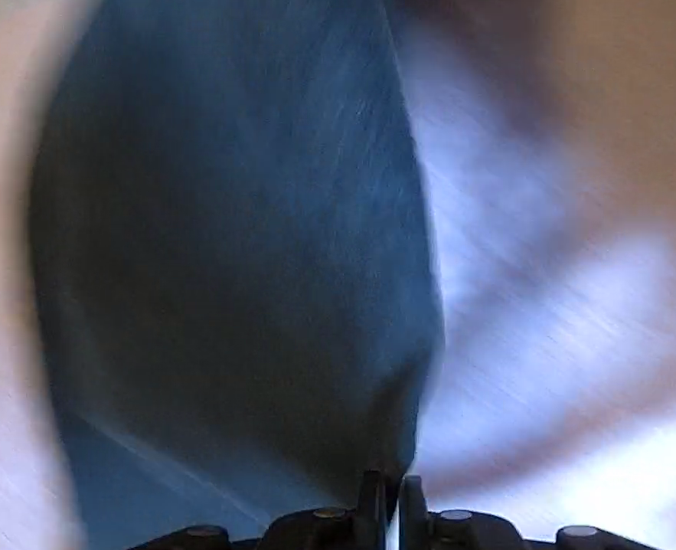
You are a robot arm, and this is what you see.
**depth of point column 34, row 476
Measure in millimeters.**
405

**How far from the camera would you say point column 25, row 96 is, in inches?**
22.4

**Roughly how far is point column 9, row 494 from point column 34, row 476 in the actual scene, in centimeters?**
4.9

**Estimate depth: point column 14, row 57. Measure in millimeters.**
620

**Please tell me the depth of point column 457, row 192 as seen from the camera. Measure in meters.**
0.298

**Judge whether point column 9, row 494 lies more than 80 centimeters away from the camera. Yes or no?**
no

